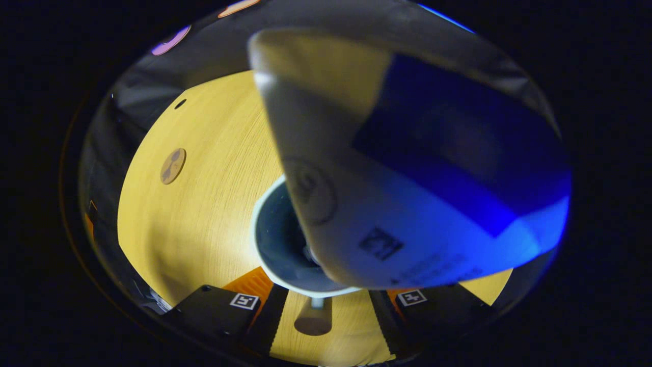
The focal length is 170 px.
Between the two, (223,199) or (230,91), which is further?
(230,91)

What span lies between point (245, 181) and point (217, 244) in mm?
109

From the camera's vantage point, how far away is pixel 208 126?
9.89 inches

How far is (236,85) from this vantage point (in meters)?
0.302

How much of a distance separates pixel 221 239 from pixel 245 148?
0.515 feet

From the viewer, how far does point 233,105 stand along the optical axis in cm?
26.8

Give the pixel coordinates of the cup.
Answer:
(264, 224)

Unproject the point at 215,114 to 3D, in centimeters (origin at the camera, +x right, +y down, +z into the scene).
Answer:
(-24.4, -18.1, 26.2)

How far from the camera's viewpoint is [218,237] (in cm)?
17.7

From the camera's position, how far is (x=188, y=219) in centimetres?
18.5

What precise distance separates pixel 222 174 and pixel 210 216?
7.4 cm

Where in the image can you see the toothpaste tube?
(408,194)

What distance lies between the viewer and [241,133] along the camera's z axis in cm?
23.6

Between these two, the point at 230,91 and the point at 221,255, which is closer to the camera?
the point at 221,255

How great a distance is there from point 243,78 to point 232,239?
0.461 m

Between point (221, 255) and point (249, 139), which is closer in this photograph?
point (221, 255)

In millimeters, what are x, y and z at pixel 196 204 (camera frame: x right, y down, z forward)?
(-203, 29, 194)

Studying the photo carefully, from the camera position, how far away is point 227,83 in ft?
1.035

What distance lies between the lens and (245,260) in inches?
6.63
